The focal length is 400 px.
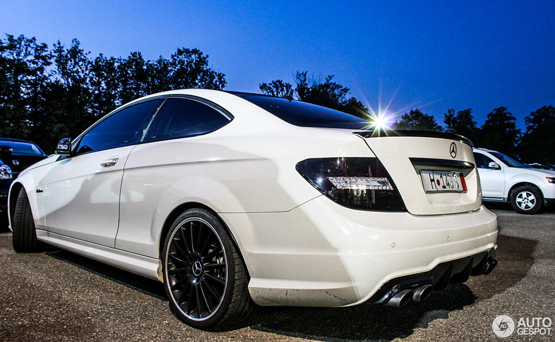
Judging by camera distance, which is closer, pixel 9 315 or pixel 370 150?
pixel 370 150

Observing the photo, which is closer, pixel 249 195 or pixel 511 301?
pixel 249 195

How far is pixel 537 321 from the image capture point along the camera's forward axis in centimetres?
246

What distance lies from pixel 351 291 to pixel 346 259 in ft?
0.51

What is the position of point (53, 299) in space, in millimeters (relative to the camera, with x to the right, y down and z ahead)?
(-1569, 902, 2783)

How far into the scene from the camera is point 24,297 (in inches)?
112

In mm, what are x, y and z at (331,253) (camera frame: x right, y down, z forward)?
(245, 380, 1822)

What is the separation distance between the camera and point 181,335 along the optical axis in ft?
7.28

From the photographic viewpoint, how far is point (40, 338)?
7.14 feet

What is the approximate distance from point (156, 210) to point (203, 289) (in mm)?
608

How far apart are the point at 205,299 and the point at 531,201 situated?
912 cm

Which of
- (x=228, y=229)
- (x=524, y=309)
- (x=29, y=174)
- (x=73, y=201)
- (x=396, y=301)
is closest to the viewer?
(x=396, y=301)

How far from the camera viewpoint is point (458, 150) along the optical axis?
96.3 inches

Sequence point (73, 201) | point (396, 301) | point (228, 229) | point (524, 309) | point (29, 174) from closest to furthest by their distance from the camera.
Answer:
1. point (396, 301)
2. point (228, 229)
3. point (524, 309)
4. point (73, 201)
5. point (29, 174)

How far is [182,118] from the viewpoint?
276 centimetres

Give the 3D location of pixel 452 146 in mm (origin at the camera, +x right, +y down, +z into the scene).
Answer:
(1045, -146, 2377)

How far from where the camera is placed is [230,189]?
83.7 inches

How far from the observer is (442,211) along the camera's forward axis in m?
2.11

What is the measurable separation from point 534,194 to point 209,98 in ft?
29.2

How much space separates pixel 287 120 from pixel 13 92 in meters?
38.9

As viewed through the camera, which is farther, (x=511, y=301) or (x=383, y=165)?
(x=511, y=301)

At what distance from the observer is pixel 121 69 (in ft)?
144

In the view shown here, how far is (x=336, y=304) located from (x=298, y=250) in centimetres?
31
